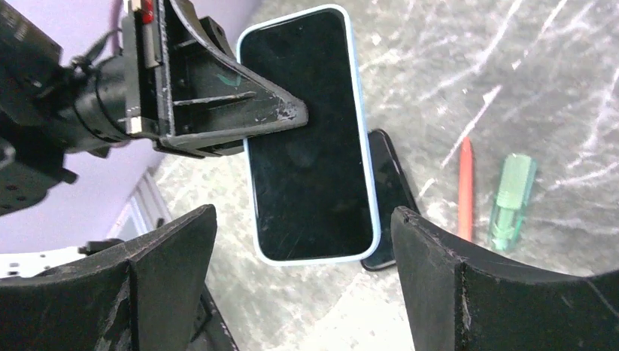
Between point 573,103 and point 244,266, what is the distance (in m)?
0.416

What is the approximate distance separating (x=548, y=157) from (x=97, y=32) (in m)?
0.654

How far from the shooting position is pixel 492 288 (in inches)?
2.50

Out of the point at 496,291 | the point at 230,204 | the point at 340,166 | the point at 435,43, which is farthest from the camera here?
the point at 230,204

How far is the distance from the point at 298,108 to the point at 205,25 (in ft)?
0.344

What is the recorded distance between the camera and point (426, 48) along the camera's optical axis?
0.384 m

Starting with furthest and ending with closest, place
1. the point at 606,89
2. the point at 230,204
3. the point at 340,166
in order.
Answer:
the point at 230,204
the point at 606,89
the point at 340,166

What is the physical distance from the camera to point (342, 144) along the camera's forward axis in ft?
0.604

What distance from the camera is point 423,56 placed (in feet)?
1.251

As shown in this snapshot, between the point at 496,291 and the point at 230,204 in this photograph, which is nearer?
the point at 496,291

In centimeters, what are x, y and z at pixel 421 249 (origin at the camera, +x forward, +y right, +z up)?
(10.5, 3.6, -2.4)

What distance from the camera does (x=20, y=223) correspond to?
63.2 cm

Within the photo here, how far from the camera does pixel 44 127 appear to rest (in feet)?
0.768

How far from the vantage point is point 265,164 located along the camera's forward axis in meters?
0.198

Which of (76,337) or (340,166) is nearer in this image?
(76,337)

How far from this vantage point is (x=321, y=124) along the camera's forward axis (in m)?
0.189

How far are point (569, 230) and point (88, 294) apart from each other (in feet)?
1.034

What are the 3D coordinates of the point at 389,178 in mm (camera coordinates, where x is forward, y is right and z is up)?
(350, 87, -4)

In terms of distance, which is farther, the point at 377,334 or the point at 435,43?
the point at 435,43

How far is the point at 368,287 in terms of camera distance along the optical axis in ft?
1.123

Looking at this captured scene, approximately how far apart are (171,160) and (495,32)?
0.601 metres

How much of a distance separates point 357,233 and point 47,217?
2.392 feet

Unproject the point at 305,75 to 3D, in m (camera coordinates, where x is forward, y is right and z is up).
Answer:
(0.194, -0.002, 0.059)
